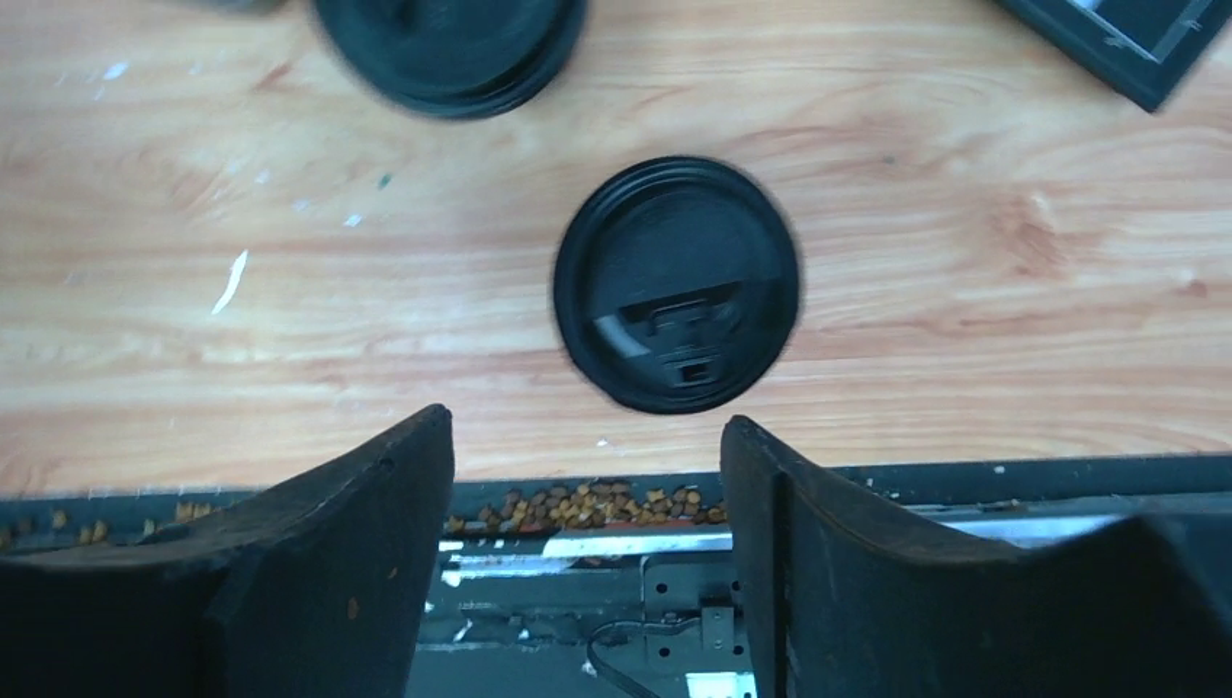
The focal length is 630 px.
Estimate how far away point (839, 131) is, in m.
0.283
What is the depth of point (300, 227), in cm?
30.1
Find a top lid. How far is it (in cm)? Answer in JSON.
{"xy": [677, 268], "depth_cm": 23.3}
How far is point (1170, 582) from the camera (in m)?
0.032
